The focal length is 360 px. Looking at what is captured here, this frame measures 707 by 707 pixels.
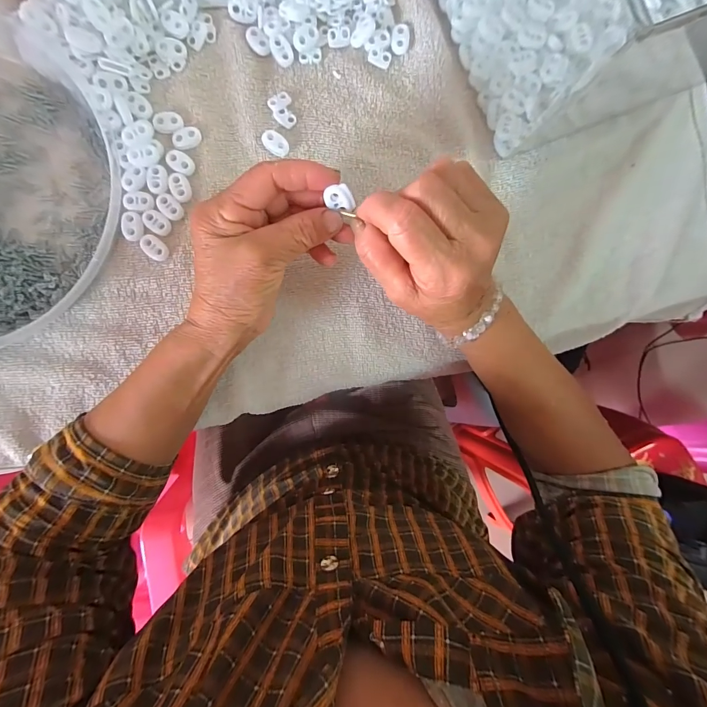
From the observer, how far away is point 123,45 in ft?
0.855

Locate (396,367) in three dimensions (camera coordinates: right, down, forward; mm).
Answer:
(35, 12, 296)

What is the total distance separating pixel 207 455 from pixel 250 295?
322mm

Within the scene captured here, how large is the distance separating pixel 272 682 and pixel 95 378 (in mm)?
234

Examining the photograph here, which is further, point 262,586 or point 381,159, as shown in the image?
point 381,159

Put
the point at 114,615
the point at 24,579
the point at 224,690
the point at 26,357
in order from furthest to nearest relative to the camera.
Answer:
the point at 26,357 → the point at 114,615 → the point at 24,579 → the point at 224,690

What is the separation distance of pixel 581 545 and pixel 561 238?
24.2cm

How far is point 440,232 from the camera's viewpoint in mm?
192

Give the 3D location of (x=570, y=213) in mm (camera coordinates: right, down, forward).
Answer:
(188, -122, 313)

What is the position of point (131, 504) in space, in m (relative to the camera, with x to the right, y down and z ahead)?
(-0.151, 0.103, 0.238)

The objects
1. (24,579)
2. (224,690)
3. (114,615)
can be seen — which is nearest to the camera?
(224,690)

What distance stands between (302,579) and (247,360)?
0.159 meters

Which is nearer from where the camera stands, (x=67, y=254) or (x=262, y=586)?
(x=262, y=586)

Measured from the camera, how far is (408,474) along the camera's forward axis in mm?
406

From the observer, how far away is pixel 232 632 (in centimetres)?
18.9

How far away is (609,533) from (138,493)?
12.65 inches

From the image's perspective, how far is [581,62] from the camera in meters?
0.292

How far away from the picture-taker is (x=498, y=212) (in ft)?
0.702

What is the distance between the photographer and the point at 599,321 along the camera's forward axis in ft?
1.056

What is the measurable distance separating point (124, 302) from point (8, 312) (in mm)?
75

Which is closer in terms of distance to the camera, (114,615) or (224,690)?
(224,690)

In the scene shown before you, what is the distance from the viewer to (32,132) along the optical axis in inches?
10.35

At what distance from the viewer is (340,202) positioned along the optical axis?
0.223m
